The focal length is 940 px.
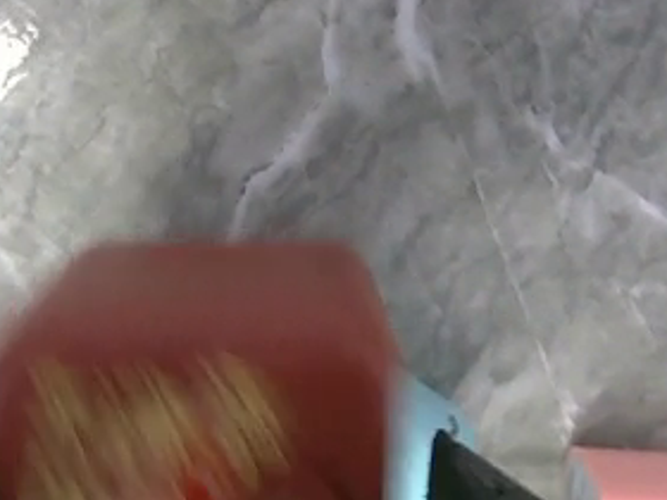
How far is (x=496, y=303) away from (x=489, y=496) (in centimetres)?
9.3

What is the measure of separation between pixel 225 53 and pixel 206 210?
32 mm

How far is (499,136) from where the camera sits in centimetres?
19.4

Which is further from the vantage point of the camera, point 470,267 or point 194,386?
point 470,267

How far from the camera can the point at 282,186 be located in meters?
0.20

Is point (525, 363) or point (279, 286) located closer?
point (279, 286)

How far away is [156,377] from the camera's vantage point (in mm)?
118

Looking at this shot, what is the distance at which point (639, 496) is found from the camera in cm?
20.0

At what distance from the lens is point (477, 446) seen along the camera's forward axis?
0.22 metres

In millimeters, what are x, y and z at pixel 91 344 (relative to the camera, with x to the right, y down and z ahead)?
(-31, 12, 118)

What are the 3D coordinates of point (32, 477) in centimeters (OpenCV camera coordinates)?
(-3.9, 3.0, 11.8)

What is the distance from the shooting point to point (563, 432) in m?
0.22

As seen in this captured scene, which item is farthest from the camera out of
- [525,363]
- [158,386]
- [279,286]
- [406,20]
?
[525,363]

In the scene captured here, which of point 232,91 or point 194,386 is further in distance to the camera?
point 232,91

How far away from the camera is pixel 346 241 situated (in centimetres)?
19.9

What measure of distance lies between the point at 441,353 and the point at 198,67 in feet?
0.27

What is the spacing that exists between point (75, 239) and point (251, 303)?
78mm

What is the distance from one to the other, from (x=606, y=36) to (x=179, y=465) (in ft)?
0.40

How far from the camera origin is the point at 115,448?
0.12 meters

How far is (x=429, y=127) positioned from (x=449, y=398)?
62mm

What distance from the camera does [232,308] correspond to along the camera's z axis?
0.421ft

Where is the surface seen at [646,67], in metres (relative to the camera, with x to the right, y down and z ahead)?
(0.060, -0.035, 0.192)

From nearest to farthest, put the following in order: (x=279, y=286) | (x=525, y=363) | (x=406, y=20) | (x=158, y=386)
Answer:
(x=158, y=386) < (x=279, y=286) < (x=406, y=20) < (x=525, y=363)
